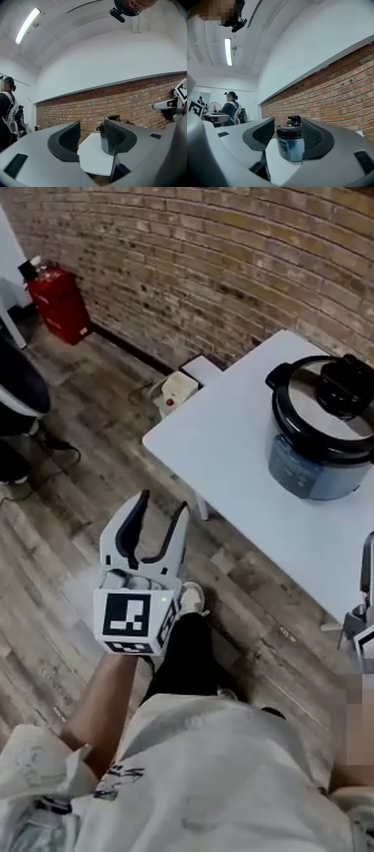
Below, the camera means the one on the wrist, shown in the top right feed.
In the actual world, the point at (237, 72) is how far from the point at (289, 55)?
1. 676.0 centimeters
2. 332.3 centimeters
2. 332.3 centimeters
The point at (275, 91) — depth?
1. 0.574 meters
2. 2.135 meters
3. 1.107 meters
3. 1.107 meters
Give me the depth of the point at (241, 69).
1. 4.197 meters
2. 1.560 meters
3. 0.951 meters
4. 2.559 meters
4. 2.559 meters
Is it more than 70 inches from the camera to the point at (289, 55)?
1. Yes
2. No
2. No
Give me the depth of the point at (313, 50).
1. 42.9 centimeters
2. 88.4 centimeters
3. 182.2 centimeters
1. 42.9 centimeters
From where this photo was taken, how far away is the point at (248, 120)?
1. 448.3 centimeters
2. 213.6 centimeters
2. 213.6 centimeters
